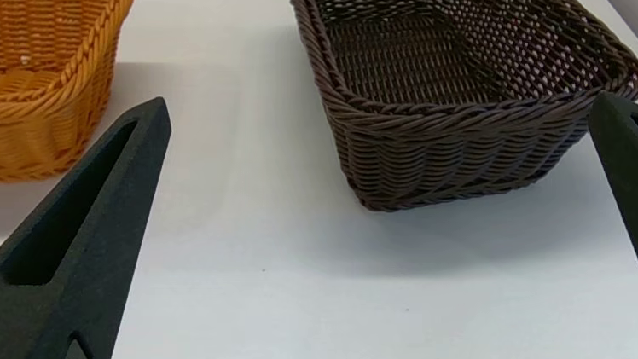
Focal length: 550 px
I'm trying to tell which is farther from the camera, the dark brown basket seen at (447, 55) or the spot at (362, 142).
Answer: The dark brown basket seen at (447, 55)
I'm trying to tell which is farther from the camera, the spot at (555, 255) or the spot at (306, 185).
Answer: The spot at (306, 185)
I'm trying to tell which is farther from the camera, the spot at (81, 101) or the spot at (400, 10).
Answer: The spot at (400, 10)
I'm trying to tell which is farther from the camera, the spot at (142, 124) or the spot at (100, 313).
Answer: The spot at (142, 124)
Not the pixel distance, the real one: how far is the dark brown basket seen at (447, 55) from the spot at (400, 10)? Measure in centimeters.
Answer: About 8.1cm
